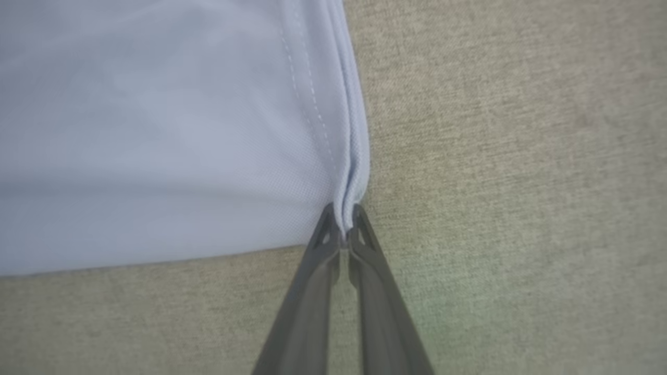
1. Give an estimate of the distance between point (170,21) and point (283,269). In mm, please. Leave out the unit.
103
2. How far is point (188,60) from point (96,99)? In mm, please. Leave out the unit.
43
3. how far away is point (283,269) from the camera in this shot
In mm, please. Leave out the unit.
101
